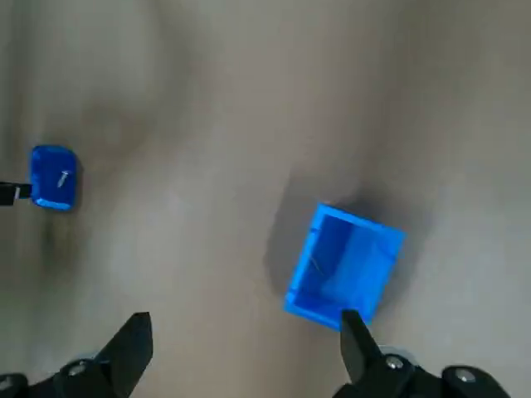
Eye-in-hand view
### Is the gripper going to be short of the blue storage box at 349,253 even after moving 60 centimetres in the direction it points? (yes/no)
No

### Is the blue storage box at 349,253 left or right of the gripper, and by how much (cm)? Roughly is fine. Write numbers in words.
Right: thirteen centimetres

